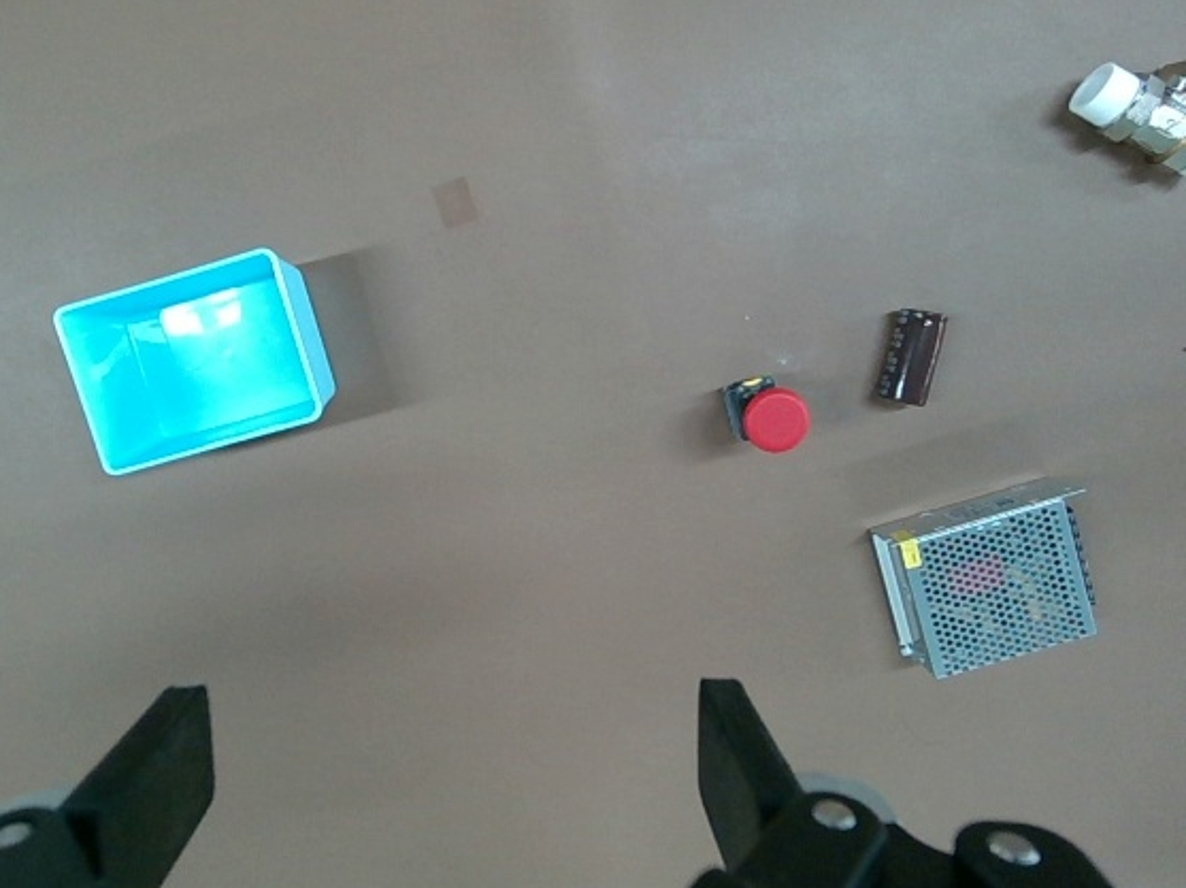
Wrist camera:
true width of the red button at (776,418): 0.039 m
